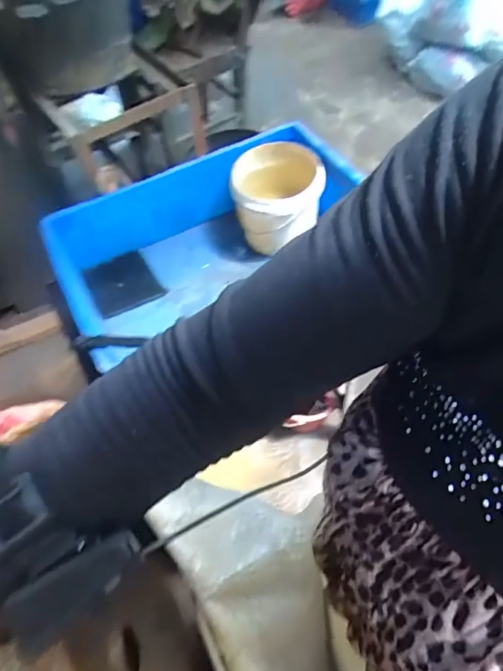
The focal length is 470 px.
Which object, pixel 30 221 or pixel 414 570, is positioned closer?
pixel 414 570

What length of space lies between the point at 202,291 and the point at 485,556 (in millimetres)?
742

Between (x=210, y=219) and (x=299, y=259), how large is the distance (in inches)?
31.09

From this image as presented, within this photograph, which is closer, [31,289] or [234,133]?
[31,289]

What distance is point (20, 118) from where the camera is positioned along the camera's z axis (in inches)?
46.81

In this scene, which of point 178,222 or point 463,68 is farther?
point 463,68

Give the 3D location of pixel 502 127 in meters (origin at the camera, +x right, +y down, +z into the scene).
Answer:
(0.093, -0.077, 0.174)

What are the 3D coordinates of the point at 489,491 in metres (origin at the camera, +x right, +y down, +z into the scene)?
(0.105, 0.069, 0.207)

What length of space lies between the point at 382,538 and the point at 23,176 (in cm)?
143.9

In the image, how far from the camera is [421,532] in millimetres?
227

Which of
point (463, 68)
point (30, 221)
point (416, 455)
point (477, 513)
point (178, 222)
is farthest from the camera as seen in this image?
point (463, 68)

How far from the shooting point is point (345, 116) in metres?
2.595

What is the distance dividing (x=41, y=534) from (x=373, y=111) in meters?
2.772

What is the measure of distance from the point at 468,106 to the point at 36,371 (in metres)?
1.738

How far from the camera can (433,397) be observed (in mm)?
241

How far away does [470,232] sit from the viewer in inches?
7.20

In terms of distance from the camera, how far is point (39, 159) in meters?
1.345

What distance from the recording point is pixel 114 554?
26.5 centimetres

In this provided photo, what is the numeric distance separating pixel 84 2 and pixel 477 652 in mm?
1503

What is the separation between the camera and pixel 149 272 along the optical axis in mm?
946

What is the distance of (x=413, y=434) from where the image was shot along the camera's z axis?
0.796 feet

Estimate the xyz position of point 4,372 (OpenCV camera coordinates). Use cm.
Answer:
(-86.8, 13.0, 165.4)

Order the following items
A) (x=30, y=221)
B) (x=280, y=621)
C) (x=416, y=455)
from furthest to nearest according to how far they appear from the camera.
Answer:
(x=30, y=221) → (x=280, y=621) → (x=416, y=455)
